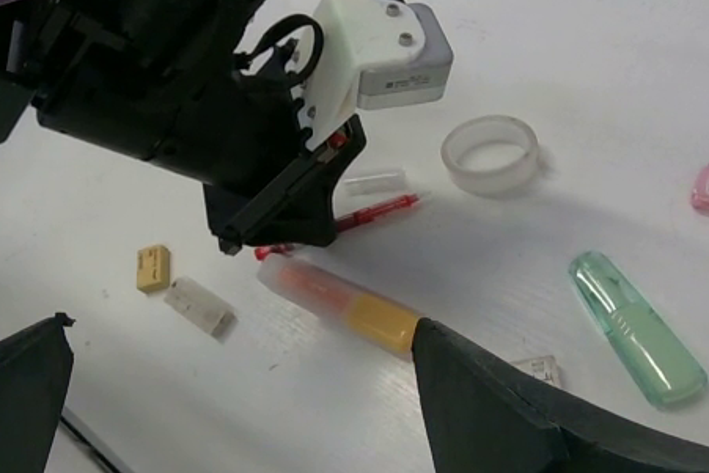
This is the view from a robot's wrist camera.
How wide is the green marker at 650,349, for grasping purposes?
0.026 meters

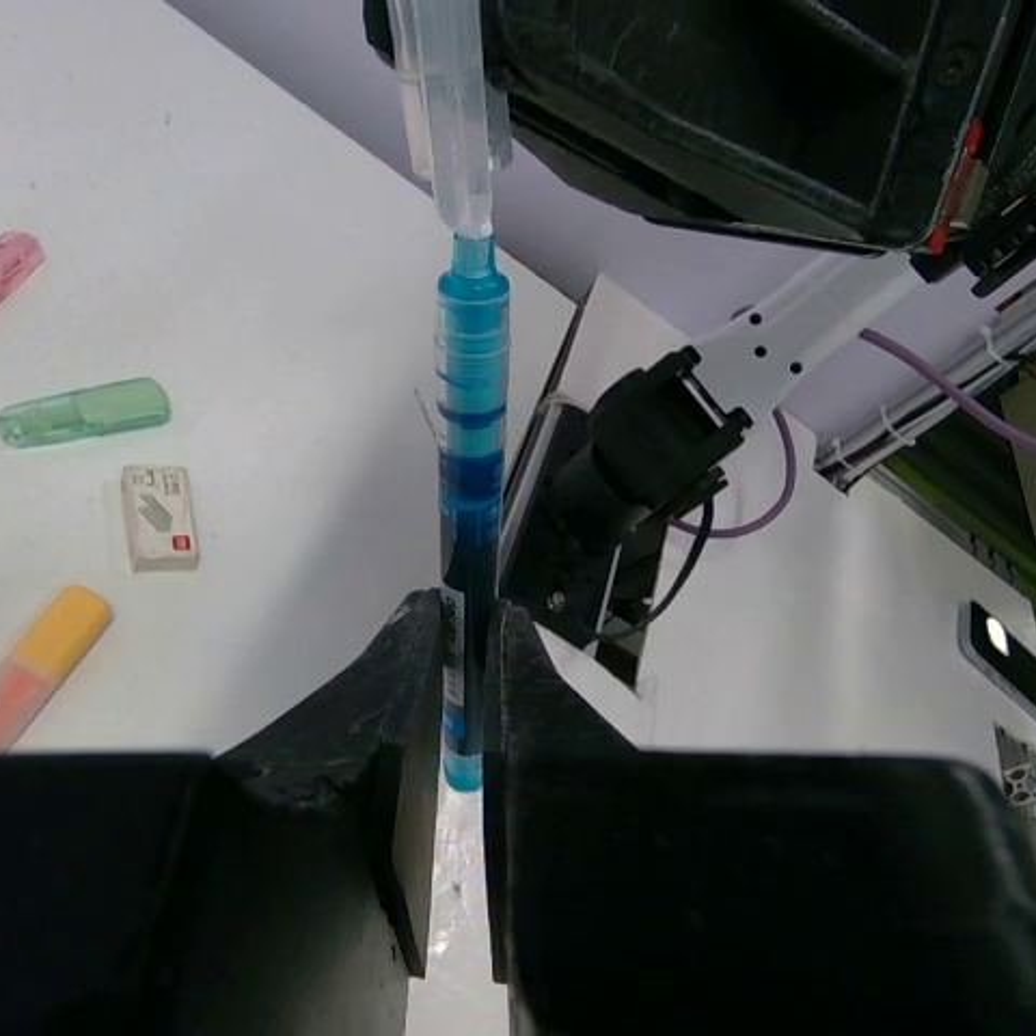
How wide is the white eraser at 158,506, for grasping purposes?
0.032 meters

